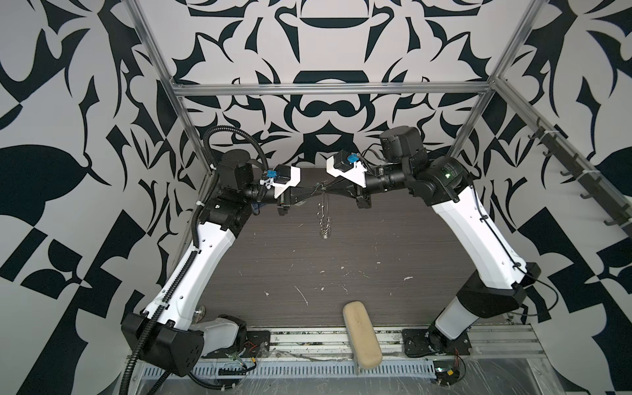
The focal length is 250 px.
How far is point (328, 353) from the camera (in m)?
0.745
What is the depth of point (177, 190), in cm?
99.5
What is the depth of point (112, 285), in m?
0.705
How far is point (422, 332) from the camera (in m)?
0.767
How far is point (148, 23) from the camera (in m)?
0.790
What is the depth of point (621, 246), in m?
0.561
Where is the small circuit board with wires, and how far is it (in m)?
(446, 370), 0.723 m
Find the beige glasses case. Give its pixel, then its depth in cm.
(361, 330), 74.6 cm
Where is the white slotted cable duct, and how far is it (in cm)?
(321, 368), 71.7 cm
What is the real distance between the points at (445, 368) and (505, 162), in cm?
70.8
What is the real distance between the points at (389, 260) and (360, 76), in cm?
69.5
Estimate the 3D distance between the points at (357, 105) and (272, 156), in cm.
46.7
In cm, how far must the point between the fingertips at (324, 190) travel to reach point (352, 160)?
14.0
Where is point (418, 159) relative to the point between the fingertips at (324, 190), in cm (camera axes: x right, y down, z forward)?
17.0, -5.5, -12.4
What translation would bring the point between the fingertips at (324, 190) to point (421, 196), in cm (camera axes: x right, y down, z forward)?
16.7, 1.2, -14.5
